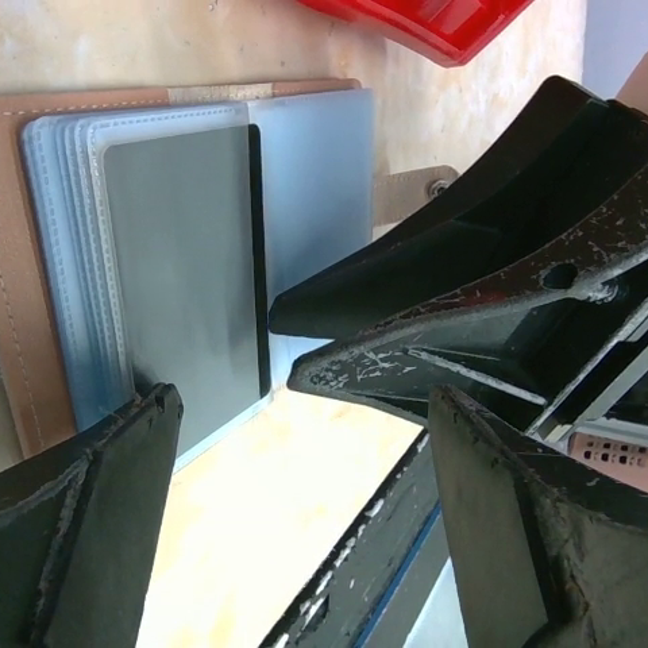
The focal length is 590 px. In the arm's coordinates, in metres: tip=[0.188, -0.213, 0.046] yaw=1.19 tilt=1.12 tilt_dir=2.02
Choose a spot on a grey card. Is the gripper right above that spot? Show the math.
Grey card: pixel (184, 209)
Going straight down, the gripper lands at: (203, 380)
Gap right in the picture ~ -0.012 m
Gap up in the picture ~ 0.048 m
Picture right, in the arm's axes = (cos(yaw), sin(yaw)) = (cos(1.19), sin(1.19)) = (0.372, 0.928)
Picture up, in the arm's axes = (-sin(yaw), cos(yaw)) = (-0.928, 0.372)
Move = gap right * picture right + gap up * picture up = -0.012 * (0.372, 0.928) + 0.048 * (-0.928, 0.372) = (-0.049, 0.007) m
New position = tip + move = (0.188, -0.213) + (-0.049, 0.007) = (0.139, -0.206) m
Distance to move = sqrt((-0.049)**2 + 0.007**2) = 0.049 m
Lined up (within 0.02 m)? 0.049 >= 0.02, so no
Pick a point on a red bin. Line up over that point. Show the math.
Red bin: pixel (443, 27)
Going straight down, the gripper lands at: (203, 380)
Gap right in the picture ~ 0.095 m
Gap up in the picture ~ 0.118 m
Picture right, in the arm's axes = (cos(yaw), sin(yaw)) = (cos(1.19), sin(1.19)) = (0.372, 0.928)
Picture up, in the arm's axes = (-sin(yaw), cos(yaw)) = (-0.928, 0.372)
Move = gap right * picture right + gap up * picture up = 0.095 * (0.372, 0.928) + 0.118 * (-0.928, 0.372) = (-0.074, 0.132) m
New position = tip + move = (0.188, -0.213) + (-0.074, 0.132) = (0.114, -0.081) m
Distance to move = sqrt((-0.074)**2 + 0.132**2) = 0.151 m
Lined up before moving (within 0.02 m)? 0.151 >= 0.02, so no
